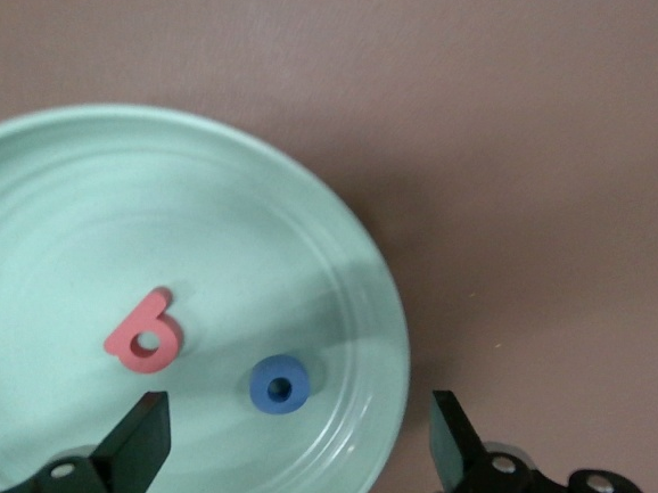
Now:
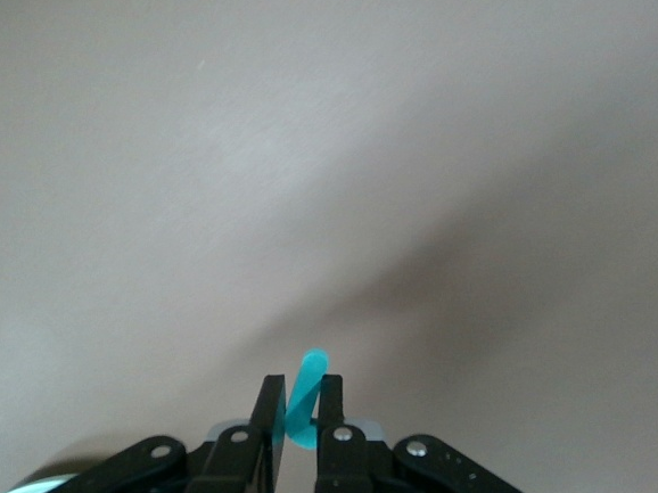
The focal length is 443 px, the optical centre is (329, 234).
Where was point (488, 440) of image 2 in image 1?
out of view
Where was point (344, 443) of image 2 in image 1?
on the gripper
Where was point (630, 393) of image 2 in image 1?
out of view
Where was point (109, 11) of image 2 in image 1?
out of view
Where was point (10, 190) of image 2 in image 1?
out of view
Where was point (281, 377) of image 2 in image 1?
on the gripper
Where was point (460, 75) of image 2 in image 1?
out of view
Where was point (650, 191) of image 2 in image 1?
out of view
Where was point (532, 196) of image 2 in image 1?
out of view
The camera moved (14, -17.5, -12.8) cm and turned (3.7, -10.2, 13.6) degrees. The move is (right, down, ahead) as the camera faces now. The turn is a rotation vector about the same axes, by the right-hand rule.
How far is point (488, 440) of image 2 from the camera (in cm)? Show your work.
Match in image 1: out of view, so can't triangulate
Estimated depth ≈ 29.0 cm
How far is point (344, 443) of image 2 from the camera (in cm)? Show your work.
Match in image 1: it moves with the camera, so can't triangulate
Estimated depth ≈ 11.4 cm
